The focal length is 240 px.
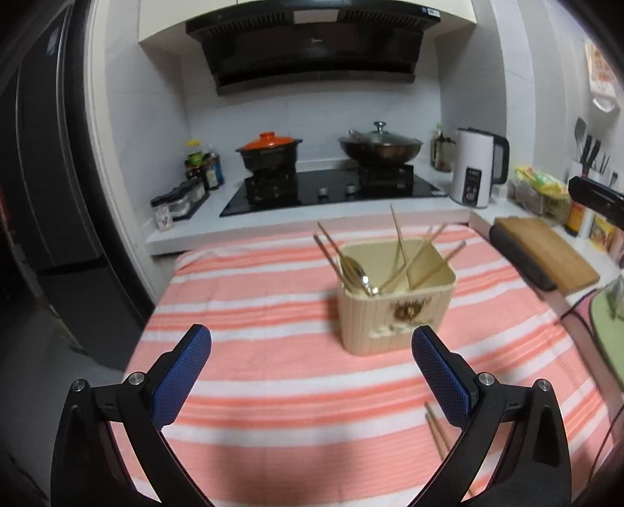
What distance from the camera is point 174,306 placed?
468mm

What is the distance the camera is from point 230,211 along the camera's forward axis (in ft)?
2.40

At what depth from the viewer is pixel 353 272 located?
0.38 meters

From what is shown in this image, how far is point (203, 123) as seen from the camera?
0.95 meters

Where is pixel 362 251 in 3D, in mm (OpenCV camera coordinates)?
(84, -11, 385)

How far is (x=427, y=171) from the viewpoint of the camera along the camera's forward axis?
0.96m

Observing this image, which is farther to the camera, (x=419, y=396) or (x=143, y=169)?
(x=143, y=169)

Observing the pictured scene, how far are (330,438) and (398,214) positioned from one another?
0.56 meters

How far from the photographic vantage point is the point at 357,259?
39.0cm

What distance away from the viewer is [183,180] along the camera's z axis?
90.6cm

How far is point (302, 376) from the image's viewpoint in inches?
12.63

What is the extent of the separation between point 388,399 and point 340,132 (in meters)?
1.08

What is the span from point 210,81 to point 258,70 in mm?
271

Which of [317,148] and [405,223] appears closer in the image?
[405,223]

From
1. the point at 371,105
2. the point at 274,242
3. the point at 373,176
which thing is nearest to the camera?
the point at 274,242

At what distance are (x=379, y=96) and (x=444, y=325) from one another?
104.6 cm

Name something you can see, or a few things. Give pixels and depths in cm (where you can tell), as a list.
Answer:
- wooden cutting board [546,253]
- cloth [296,374]: 32.5 cm
- white electric kettle [478,167]: 55.0 cm
- white countertop [273,219]: 64.7 cm
- cream ribbed utensil holder [394,312]: 28.8 cm
- black gas hob [332,191]: 79.0 cm

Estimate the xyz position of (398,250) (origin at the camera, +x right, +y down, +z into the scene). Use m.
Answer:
(0.148, -0.013, 0.384)
